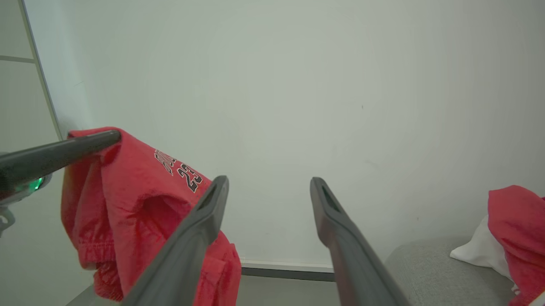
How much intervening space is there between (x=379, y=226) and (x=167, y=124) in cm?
81.4

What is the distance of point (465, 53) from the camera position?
1.562ft

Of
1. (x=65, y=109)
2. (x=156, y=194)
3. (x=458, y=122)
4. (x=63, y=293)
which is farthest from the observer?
(x=65, y=109)

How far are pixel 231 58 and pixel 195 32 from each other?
13.8 centimetres

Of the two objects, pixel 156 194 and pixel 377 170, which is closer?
pixel 156 194

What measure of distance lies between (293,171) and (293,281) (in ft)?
1.45

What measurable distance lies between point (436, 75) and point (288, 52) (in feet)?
1.28

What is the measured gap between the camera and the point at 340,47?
54.9 cm

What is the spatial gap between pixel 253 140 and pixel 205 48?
318mm

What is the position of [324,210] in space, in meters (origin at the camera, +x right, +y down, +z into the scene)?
(0.024, 0.018, 0.090)

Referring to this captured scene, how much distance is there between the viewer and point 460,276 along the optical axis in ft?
0.99

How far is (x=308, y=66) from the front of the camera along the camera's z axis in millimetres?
584

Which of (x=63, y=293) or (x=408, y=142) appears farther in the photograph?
(x=63, y=293)

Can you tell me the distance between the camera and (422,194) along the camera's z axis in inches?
23.67

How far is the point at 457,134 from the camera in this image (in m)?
0.53

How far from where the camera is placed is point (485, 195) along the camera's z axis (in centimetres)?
55.2

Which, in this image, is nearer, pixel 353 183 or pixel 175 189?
pixel 175 189

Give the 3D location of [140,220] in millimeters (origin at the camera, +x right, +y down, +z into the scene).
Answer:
(-109, 43, 173)

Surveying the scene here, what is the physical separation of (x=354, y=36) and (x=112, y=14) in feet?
2.56

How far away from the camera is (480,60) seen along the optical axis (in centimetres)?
47.0

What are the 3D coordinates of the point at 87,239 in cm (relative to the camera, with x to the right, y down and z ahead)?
(-16.1, 6.3, 17.9)

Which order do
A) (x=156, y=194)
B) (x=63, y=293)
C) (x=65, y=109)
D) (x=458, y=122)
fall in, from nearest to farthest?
(x=156, y=194) → (x=458, y=122) → (x=63, y=293) → (x=65, y=109)

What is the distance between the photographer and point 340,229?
0.266ft
